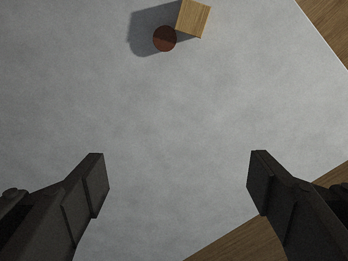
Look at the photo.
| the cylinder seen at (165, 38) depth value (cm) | 31.8 |
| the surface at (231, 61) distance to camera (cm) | 35.3 |
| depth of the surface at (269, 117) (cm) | 40.4 |
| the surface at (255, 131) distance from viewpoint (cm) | 42.0 |
